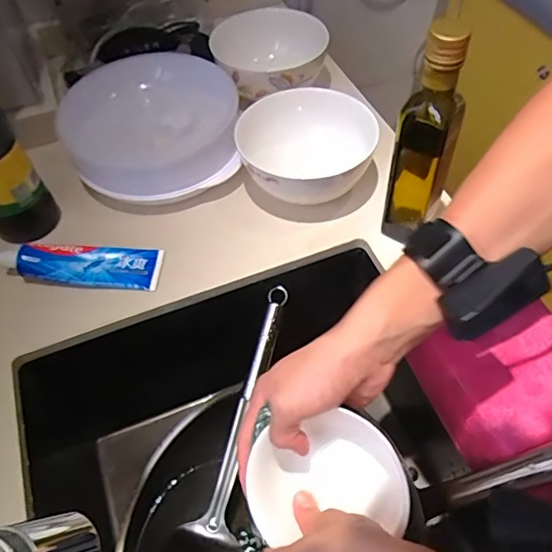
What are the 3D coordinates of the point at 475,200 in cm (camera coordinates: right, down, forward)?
(13.9, -5.1, 34.4)

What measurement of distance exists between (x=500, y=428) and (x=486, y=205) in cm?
19.3

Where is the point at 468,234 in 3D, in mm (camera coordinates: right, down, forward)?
(133, -28, 342)

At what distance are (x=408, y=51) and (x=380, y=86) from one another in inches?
3.39

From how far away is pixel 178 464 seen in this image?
0.58 m

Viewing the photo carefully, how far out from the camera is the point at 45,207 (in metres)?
0.56

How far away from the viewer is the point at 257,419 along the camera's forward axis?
1.227 feet

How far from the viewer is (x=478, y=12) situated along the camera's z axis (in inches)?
36.53

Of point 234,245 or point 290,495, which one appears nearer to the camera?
point 290,495

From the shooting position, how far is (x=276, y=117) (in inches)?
23.57

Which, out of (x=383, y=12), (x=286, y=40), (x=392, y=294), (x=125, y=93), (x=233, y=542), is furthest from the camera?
(x=383, y=12)

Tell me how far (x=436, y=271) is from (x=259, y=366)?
0.876 feet

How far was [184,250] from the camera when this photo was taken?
0.56 m

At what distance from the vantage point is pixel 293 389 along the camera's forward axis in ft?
1.13

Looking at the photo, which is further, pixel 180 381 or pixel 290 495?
pixel 180 381

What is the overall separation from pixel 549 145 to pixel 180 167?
36.6 cm

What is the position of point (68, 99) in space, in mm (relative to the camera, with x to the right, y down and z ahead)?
(-247, -210, 616)

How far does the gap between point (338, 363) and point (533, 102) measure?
0.740 ft

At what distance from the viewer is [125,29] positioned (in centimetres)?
71.5

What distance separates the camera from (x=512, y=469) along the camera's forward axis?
38.1 centimetres

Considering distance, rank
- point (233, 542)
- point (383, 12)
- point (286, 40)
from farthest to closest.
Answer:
1. point (383, 12)
2. point (286, 40)
3. point (233, 542)

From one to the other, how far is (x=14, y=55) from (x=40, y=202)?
14.54 inches

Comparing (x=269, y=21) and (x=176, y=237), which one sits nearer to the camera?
(x=176, y=237)
